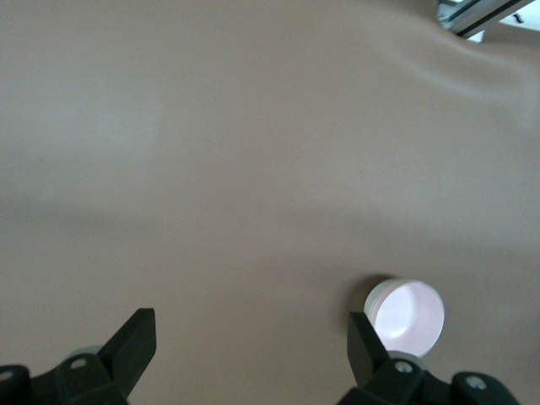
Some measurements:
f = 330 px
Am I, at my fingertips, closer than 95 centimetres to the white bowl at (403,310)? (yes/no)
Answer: yes
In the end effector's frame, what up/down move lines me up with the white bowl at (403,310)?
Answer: 12.7 centimetres down
